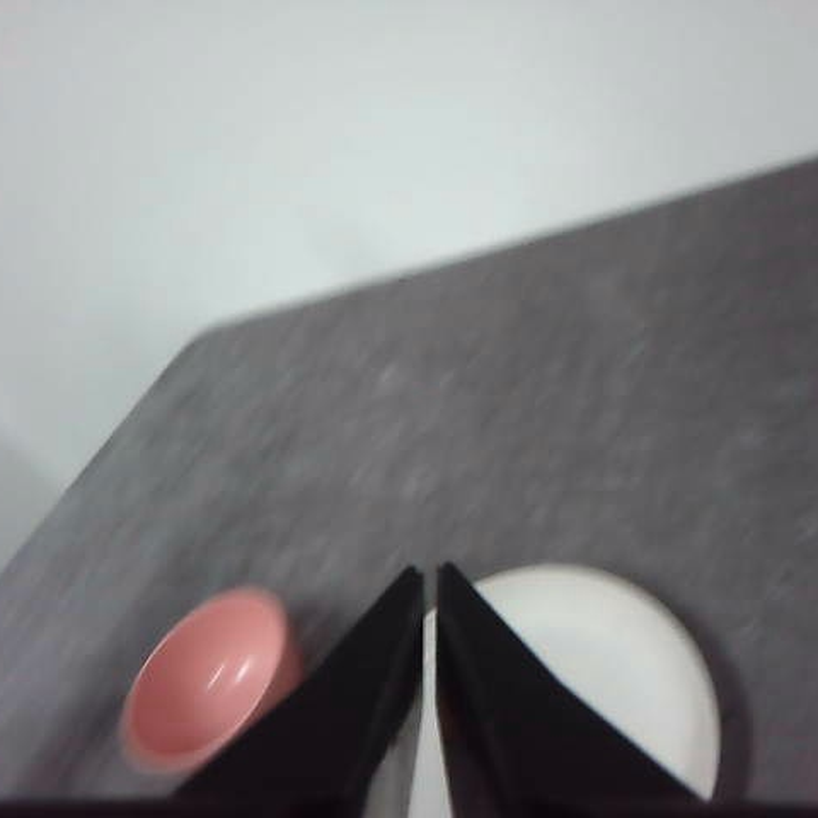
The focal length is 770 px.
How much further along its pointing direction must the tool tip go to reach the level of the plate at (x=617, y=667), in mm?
235 millimeters

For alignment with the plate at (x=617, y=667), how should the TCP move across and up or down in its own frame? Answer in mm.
104 millimeters right, 211 millimeters down

